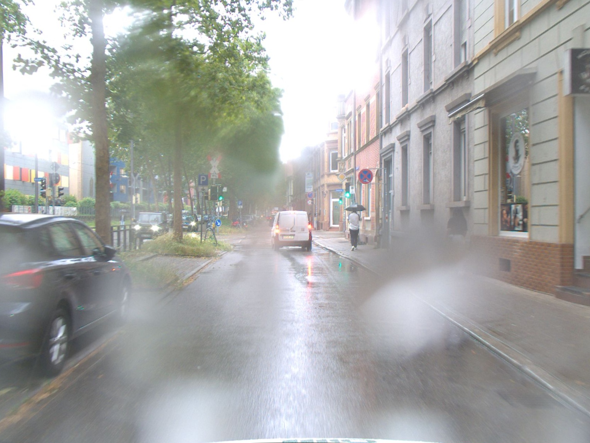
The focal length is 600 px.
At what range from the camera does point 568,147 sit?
9.73 metres

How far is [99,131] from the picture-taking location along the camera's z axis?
12001 millimetres

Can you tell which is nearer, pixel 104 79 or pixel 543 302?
pixel 543 302

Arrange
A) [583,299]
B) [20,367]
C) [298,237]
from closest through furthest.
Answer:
[20,367] < [583,299] < [298,237]

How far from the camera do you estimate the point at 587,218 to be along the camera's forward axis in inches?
384

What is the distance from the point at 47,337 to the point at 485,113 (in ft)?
36.0

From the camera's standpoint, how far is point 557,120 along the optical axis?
1006cm

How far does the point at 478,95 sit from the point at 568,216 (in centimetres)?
405

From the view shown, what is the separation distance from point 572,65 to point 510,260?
495 centimetres

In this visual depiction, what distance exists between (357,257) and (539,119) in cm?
1105

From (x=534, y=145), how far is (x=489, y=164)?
216 cm

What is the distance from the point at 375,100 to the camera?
27.5m

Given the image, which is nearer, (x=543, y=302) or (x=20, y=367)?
(x=20, y=367)

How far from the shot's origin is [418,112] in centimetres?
1955

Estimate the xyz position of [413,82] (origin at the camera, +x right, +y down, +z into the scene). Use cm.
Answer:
(404, -452, 2023)

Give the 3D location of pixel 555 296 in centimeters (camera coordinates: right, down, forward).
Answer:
(426, 116, 975)

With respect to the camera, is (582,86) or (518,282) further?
(518,282)

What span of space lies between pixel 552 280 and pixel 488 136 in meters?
4.09

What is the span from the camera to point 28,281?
516 centimetres

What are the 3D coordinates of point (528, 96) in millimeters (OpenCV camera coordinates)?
(4414, -2243, 11221)

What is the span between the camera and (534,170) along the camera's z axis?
1095 cm

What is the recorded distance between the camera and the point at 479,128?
1374 centimetres

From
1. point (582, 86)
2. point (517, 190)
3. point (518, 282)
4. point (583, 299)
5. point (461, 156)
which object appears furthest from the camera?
point (461, 156)
